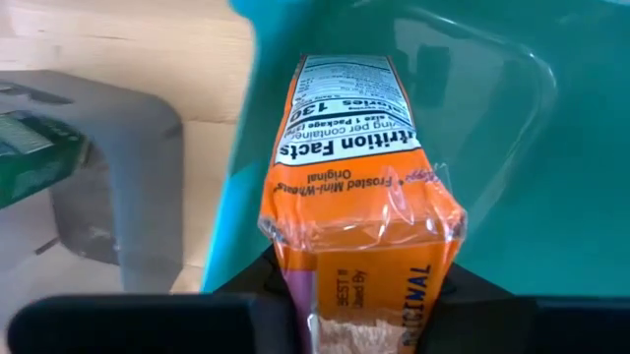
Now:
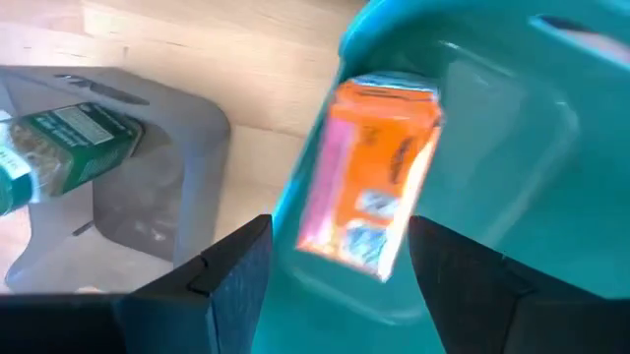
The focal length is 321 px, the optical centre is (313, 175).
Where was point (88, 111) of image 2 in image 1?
[21, 119]
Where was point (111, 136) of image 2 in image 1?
[50, 143]
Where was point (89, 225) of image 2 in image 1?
[53, 242]
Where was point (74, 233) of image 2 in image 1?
[36, 251]
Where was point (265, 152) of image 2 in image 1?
[221, 147]
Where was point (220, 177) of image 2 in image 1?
[177, 178]
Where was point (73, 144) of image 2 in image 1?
[0, 154]
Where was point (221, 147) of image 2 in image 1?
[171, 146]
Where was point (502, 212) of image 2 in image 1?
[485, 190]
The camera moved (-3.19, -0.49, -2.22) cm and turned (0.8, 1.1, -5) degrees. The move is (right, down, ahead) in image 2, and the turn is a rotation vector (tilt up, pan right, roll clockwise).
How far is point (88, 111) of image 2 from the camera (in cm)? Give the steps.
Same point in image 1: (21, 119)
Lens distortion: small
Corrected for the turn = (21, 119) rotated by (-0.8, -1.1, 5) degrees = (16, 97)
Shift in x = 16 - 88 = -72 px
Pixels from centre = 16 - 313 = -297 px
Depth = (focal length × move right - pixels from centre × move ahead) / shift = (321 × (-3.19) - (-297) × (-2.22)) / (-72) = (-1023.99 - 659.34) / (-72) = -1683.33 / (-72) = 23.4 cm
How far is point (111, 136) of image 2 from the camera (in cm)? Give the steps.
Same point in image 1: (50, 143)
Lens distortion: small
Corrected for the turn = (50, 143) rotated by (-0.8, -1.1, 5) degrees = (44, 124)
Shift in x = 44 - 111 = -67 px
Pixels from centre = 44 - 313 = -269 px
Depth = (focal length × move right - pixels from centre × move ahead) / shift = (321 × (-3.19) - (-269) × (-2.22)) / (-67) = (-1023.99 - 597.18) / (-67) = -1621.17 / (-67) = 24.2 cm
